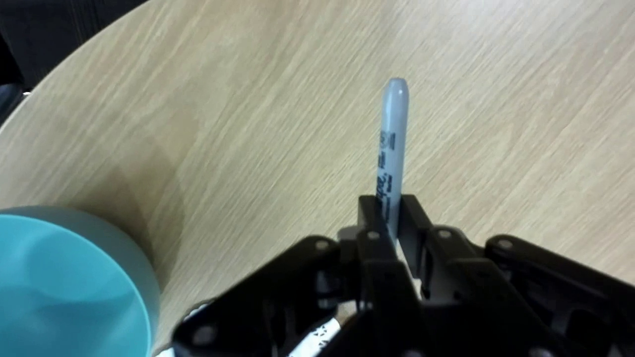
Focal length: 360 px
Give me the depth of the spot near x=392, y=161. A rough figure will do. 16 cm.
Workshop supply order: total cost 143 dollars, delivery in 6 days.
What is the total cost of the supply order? 143 dollars
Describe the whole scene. A black gripper reaches over a light wood-grain tabletop with a curved edge, with a grey marker between its jaws. A round blue-green container sits at the lower left. Something dark is visible beyond the table at the upper left.
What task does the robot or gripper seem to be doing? It seems to be picking up or moving a marker.
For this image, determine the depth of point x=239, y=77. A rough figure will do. 28 cm.
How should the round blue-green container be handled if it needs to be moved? Grip it gently by the rim.
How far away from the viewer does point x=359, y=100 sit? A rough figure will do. 29 cm.
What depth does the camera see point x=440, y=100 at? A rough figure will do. 29 cm.
